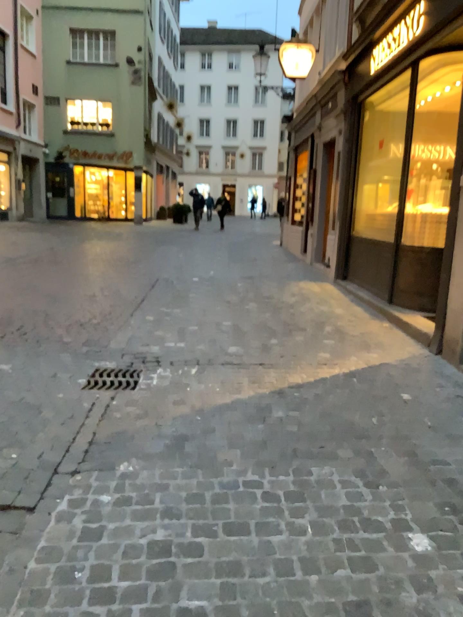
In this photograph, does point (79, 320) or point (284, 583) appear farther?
point (79, 320)

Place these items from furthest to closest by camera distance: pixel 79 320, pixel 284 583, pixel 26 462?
pixel 79 320
pixel 26 462
pixel 284 583

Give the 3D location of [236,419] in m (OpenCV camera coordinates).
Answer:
(0.03, 0.66, 2.88)

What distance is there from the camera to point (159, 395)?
126 inches

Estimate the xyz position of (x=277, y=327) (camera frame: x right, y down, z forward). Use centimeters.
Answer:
(42, 24, 467)

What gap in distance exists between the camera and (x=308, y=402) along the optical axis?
311cm

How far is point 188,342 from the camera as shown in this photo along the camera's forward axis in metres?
4.25

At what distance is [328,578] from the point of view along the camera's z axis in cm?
172

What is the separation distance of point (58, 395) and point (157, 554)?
1574mm

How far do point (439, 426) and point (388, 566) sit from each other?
3.88ft

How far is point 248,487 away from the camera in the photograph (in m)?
2.22

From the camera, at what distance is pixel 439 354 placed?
4.05 meters

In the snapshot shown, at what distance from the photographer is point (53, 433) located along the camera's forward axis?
2.65m

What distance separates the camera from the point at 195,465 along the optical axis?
93.8 inches

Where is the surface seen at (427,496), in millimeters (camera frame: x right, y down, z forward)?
(828, 822, 2170)

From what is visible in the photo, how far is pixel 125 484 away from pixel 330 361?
6.66 feet

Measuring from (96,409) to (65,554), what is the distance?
1.21 meters

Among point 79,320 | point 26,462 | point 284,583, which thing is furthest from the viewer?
point 79,320

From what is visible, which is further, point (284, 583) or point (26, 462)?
point (26, 462)

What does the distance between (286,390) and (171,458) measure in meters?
1.08

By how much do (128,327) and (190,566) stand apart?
9.93ft

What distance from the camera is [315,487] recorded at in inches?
87.7
